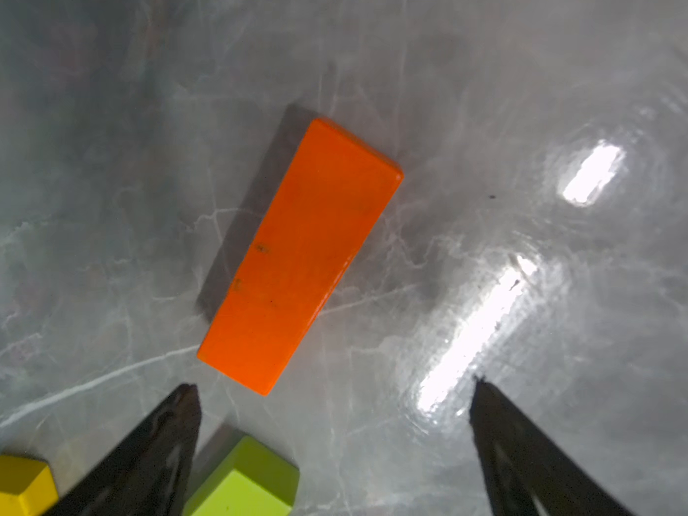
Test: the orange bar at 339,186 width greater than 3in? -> Nope.
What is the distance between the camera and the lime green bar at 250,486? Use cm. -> 13.5cm.
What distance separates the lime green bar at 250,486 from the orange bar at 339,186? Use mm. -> 123mm.
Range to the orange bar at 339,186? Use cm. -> 9.6cm.
